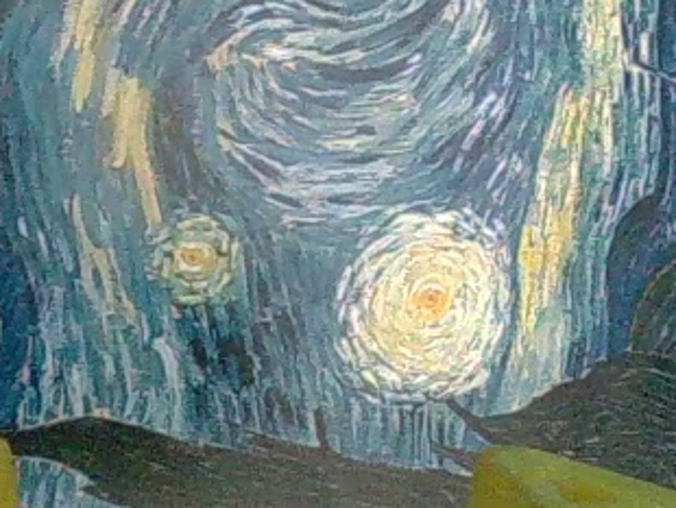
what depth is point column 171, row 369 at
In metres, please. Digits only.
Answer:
0.128
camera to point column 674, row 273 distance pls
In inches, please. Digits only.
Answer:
6.3
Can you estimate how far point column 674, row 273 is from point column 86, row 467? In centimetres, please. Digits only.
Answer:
10.7
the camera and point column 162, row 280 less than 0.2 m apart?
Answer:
yes
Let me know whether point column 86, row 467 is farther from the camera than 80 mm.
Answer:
yes
